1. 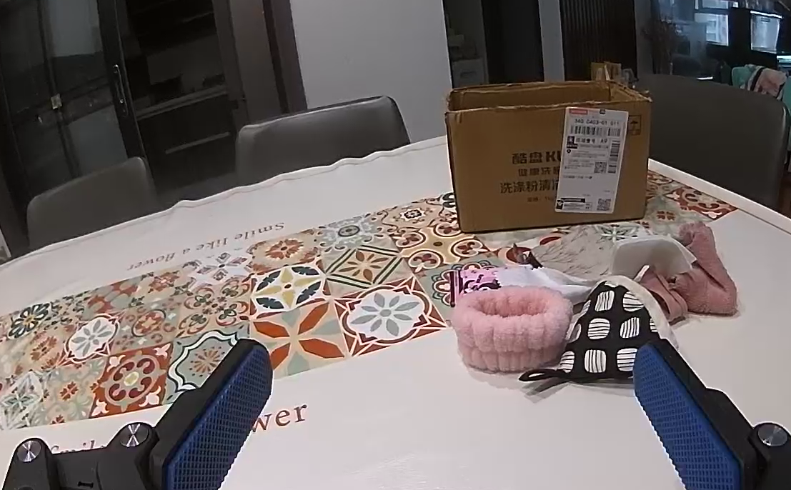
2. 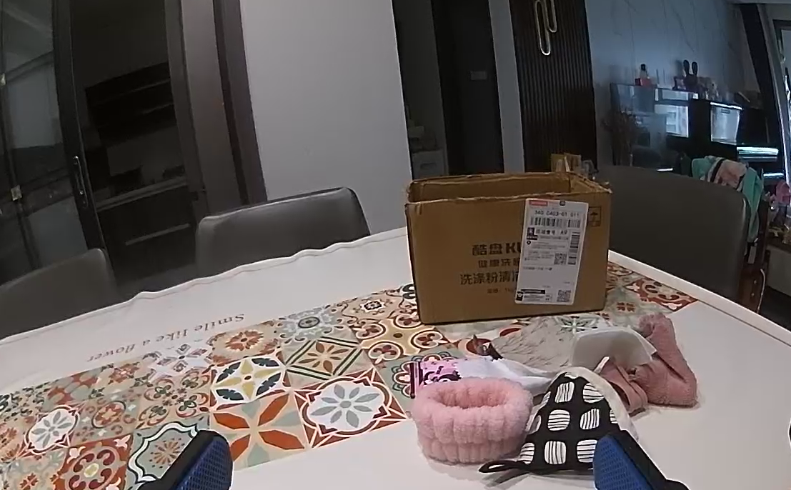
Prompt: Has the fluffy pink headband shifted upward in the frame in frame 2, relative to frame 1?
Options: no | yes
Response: no

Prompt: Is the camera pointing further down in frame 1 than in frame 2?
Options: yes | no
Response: yes

